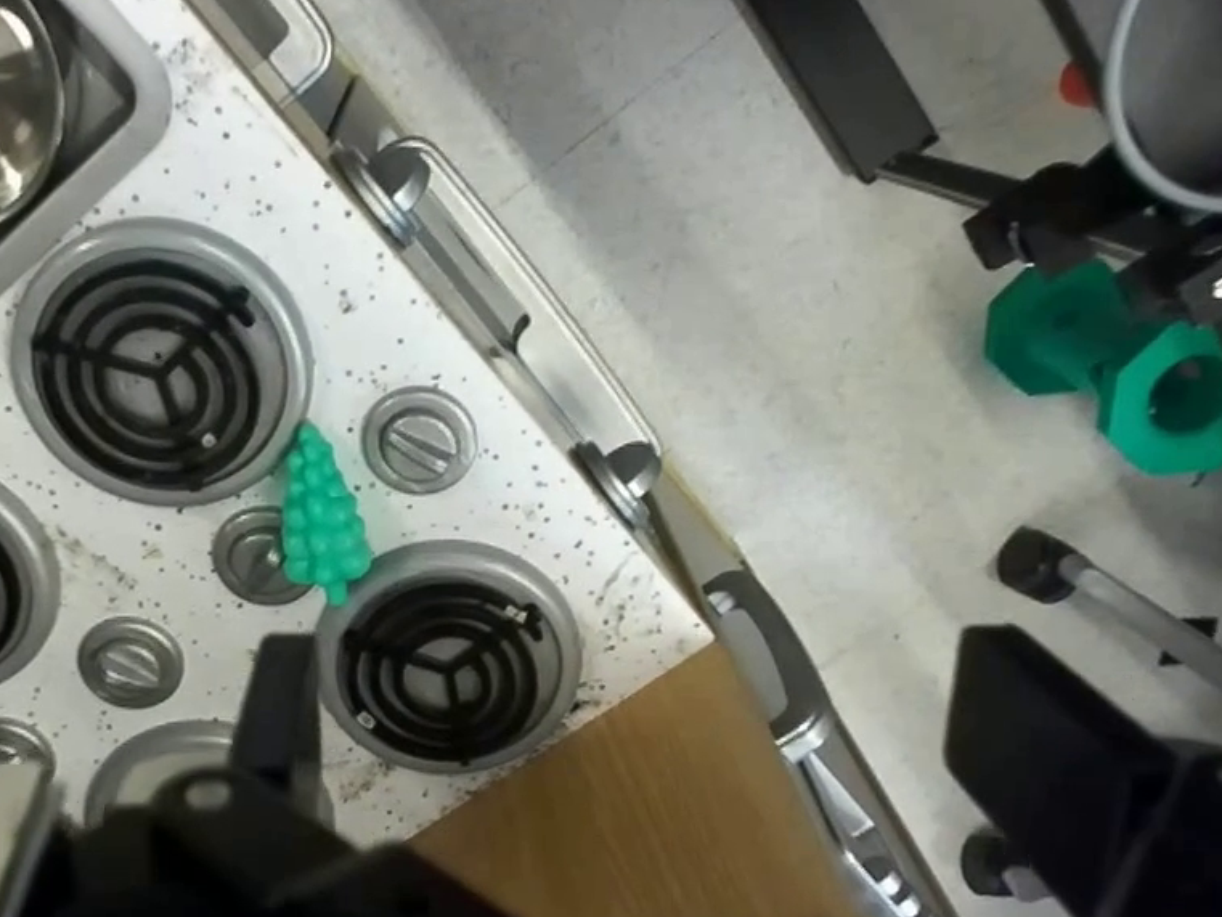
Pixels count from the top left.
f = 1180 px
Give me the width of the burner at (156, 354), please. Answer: 13.1 centimeters
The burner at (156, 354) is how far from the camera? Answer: 52.6 centimeters
